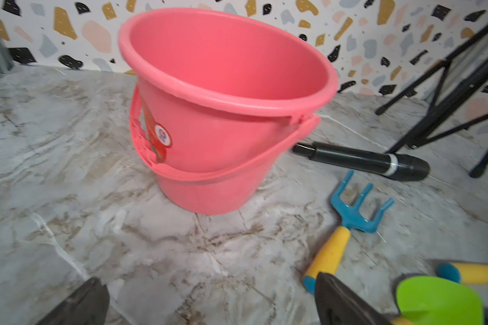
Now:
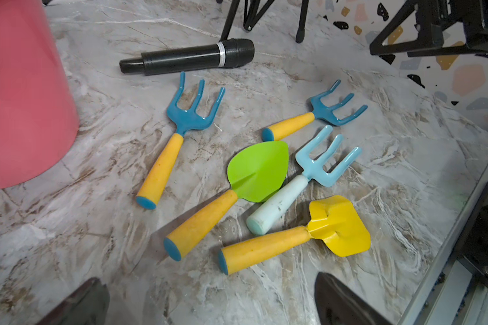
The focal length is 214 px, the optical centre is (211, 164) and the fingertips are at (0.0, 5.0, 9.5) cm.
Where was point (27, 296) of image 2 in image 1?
[201, 323]
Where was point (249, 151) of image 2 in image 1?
[427, 282]
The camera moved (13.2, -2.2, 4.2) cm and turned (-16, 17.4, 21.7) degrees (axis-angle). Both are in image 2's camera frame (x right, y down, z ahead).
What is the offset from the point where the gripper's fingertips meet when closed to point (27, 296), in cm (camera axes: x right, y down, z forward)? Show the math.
In image 1: (201, 323)
Lens distortion: small
With the camera's turn undone = (201, 323) rotated by (16, -17.4, -21.7) degrees = (184, 252)
Shift in x = 184 − 27 = 157 px
Pixels from centre = 184 − 211 = -27 px
Depth = (focal length × move right − pixels from centre × move ahead) ÷ shift = (214 × 13.2 − (-27) × 4.2) ÷ 157 = (2824.8 − (-113.4)) ÷ 157 = 2938.2 ÷ 157 = 18.7 cm
Right of the camera ≈ -16.1 cm
Down from the camera ≈ 10.8 cm
Offset = (right, down, depth) − fingertips = (-16.1, 10.8, 18.7) − (0.0, 5.0, 9.5) = (-16.1, 5.8, 9.2) cm
Between the fingers? no
